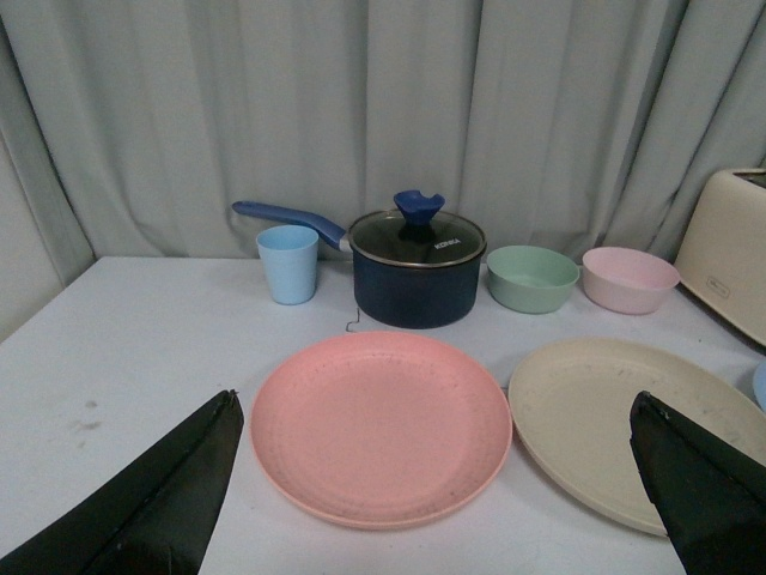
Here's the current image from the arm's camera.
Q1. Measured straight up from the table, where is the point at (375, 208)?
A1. Its height is 10.2 centimeters.

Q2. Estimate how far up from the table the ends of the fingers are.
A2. The drop is 26.2 centimeters.

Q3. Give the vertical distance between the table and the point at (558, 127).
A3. Its height is 21.3 centimeters.

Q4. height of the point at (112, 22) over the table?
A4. It's 31.4 centimeters up.

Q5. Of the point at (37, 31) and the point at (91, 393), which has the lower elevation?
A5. It's the point at (91, 393).

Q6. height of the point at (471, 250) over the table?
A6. Its height is 9.2 centimeters.

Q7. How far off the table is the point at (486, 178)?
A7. It's 14.8 centimeters up.

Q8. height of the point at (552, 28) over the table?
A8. Its height is 31.9 centimeters.

